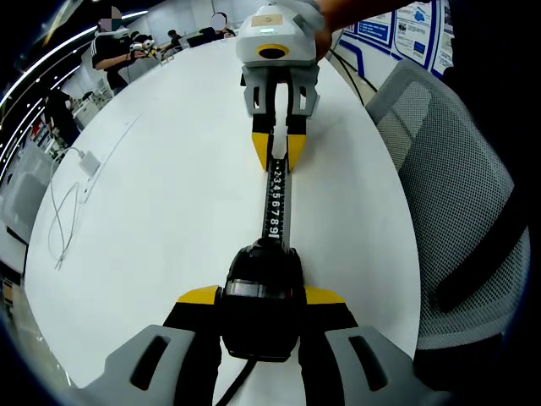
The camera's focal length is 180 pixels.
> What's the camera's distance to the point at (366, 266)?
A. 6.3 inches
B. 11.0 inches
A
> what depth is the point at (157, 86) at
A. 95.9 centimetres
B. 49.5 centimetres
B
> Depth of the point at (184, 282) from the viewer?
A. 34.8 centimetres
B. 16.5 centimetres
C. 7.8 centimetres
B
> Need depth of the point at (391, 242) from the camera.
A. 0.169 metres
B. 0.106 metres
A
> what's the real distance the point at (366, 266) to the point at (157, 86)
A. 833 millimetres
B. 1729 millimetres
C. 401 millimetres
A
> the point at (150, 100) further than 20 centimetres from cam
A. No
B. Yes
B
